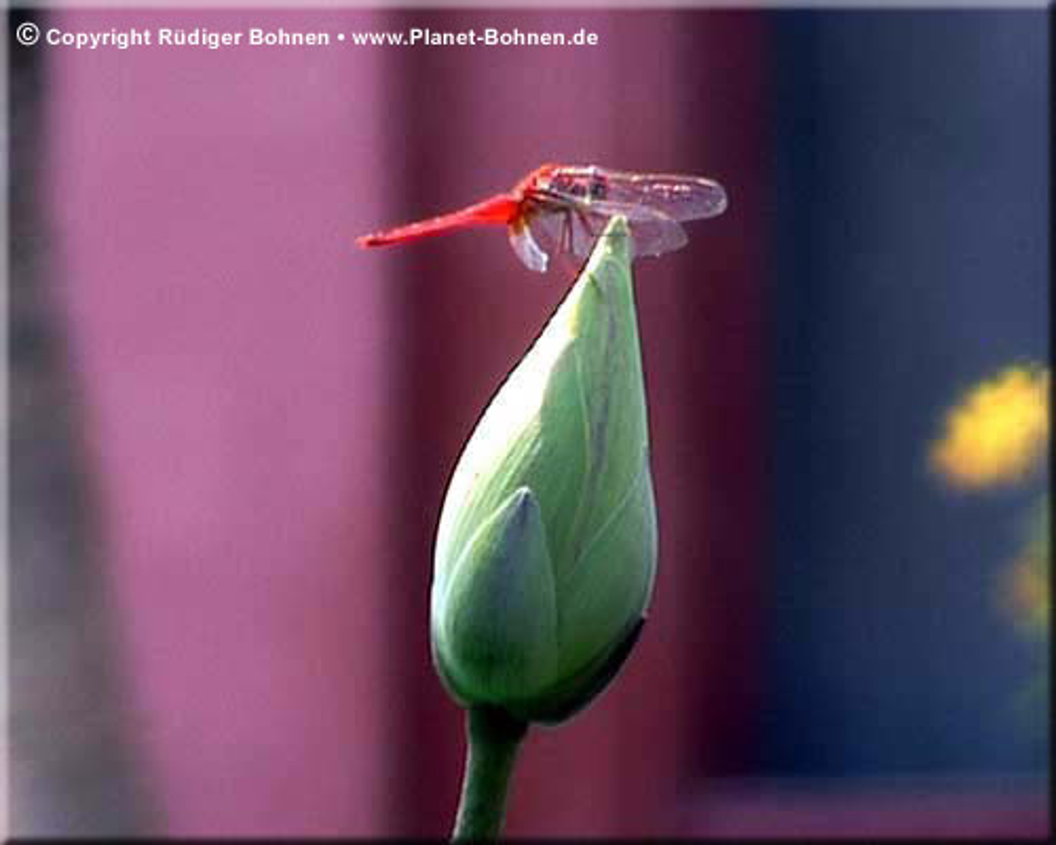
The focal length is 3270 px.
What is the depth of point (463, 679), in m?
0.54
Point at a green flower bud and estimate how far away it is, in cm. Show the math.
Pixel: (554, 514)
Endpoints: (512, 712), (617, 218)
Apparent size = √((617 - 512)² + (712 - 218)²) = 505 px
True size ≈ 8.2 cm
Depth = focal length × true size / apparent size = 3270 × 8.2 / 505 = 53.1 cm
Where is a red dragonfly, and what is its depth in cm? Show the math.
Pixel: (577, 212)
Endpoints: (357, 241), (725, 199)
Apparent size = √((725 - 357)² + (241 - 199)²) = 370 px
True size ≈ 6.1 cm
Depth = focal length × true size / apparent size = 3270 × 6.1 / 370 = 53.9 cm
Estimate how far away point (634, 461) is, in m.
0.53
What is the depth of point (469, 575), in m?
0.53
